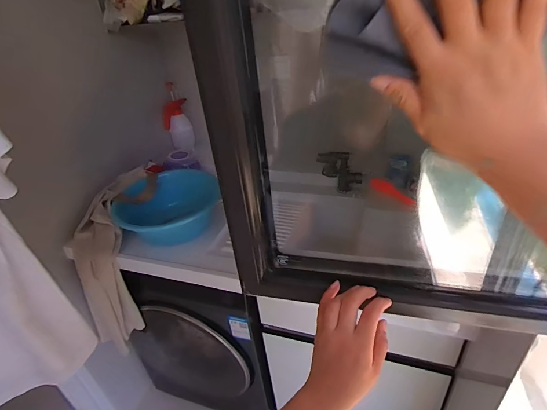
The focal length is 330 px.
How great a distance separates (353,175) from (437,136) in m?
0.944

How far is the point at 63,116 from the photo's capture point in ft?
3.471

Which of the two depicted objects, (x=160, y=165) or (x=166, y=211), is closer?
(x=166, y=211)

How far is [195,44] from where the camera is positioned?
0.298 m

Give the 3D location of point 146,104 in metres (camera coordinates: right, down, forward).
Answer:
(-0.493, -0.390, 1.292)

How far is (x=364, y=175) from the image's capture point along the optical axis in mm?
1164

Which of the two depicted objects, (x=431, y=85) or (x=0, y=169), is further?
(x=0, y=169)

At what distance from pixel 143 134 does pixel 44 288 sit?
0.961 meters

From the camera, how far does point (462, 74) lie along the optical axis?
0.234 metres

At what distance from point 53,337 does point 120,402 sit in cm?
87.8

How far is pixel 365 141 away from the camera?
0.692m

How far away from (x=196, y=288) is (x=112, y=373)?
0.461m

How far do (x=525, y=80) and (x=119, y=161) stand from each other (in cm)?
132.2

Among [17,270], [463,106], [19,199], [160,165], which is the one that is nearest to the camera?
[463,106]

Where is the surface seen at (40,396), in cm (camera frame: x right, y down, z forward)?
(-92.6, 76.3, 132.4)

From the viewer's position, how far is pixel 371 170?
1.146 metres

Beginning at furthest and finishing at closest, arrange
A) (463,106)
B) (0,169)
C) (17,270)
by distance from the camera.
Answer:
1. (17,270)
2. (0,169)
3. (463,106)

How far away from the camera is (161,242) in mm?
1000

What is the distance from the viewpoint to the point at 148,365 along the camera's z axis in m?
1.253

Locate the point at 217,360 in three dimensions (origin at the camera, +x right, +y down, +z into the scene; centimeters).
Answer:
(-21.1, 58.7, 125.8)

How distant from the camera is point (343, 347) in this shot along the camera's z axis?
36.0 centimetres

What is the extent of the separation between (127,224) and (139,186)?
13.4 centimetres

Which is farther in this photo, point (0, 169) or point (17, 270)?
point (17, 270)
